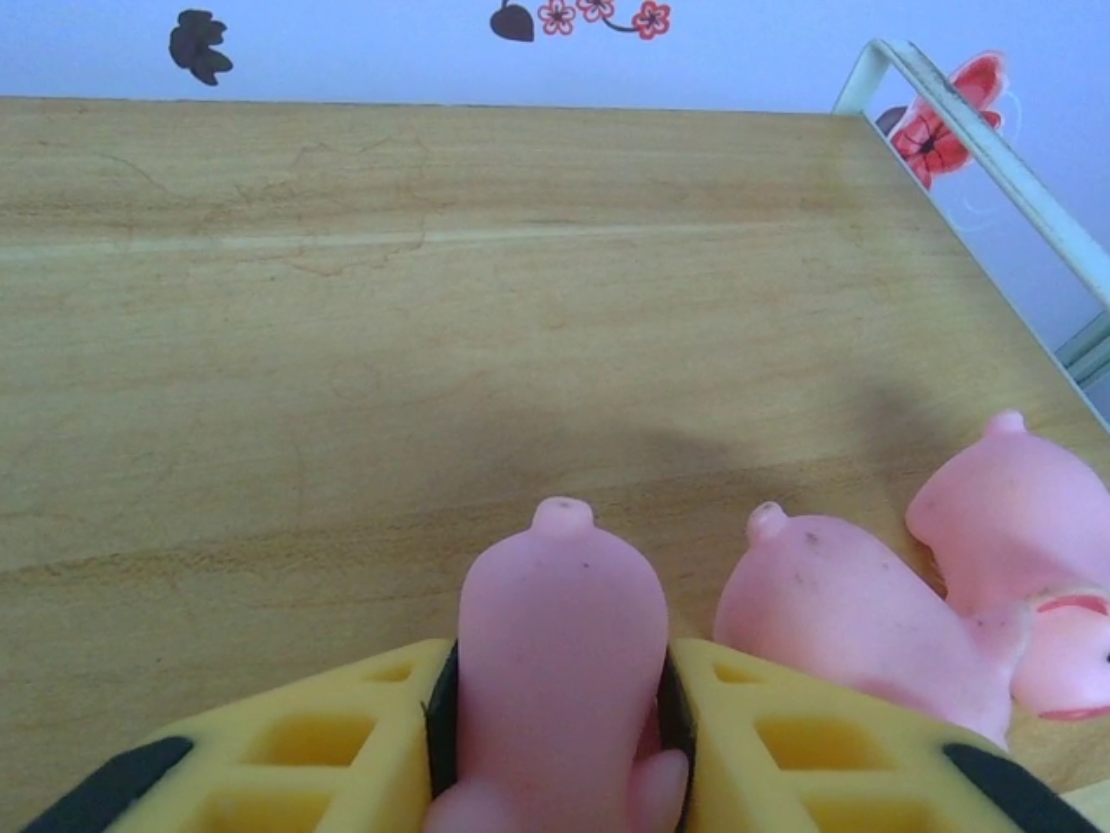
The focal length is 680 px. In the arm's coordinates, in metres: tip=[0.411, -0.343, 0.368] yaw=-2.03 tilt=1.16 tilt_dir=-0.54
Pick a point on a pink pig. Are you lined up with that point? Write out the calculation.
Pink pig: pixel (559, 608)
Spot straight below the gripper: (562, 629)
Error right in the picture ~ -0.003 m
Error up in the picture ~ -0.001 m
Picture right, in the arm's axes = (cos(yaw), sin(yaw)) = (cos(-2.03), sin(-2.03)) = (-0.443, -0.896)
Picture up, in the arm's axes = (-sin(yaw), cos(yaw)) = (0.896, -0.443)
Move = error right * picture right + error up * picture up = -0.003 * (-0.443, -0.896) + (-0.001) * (0.896, -0.443) = (0.000, 0.003) m
Goal = tip + move = (0.411, -0.343) + (0.000, 0.003) = (0.411, -0.340) m
Length of the move = sqrt(0.000**2 + 0.003**2) = 0.003 m
Lined up (within 0.02 m)? 0.003 < 0.02, so yes
